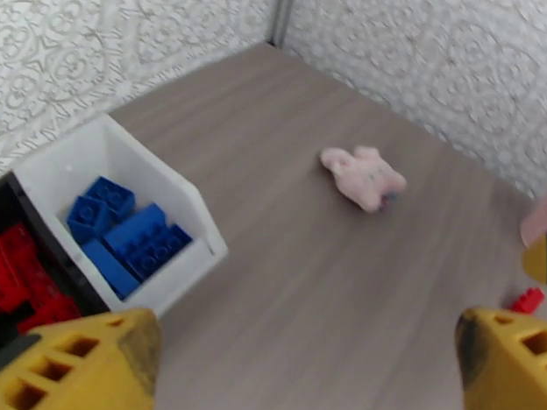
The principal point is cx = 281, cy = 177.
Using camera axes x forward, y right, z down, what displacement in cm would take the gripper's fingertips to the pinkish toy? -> (32.1, 7.1, -2.4)
